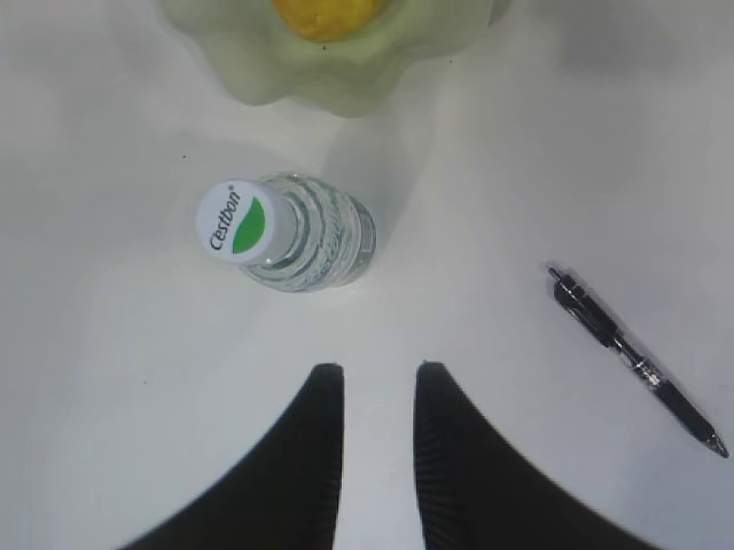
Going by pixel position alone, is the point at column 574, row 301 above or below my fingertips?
Above
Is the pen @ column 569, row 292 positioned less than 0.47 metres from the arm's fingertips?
Yes
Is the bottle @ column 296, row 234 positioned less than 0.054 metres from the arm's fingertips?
No
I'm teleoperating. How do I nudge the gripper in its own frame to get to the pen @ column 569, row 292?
Right: 0.120 metres; down: 0.073 metres; forward: 0.216 metres
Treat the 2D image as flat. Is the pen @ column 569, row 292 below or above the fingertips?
Above
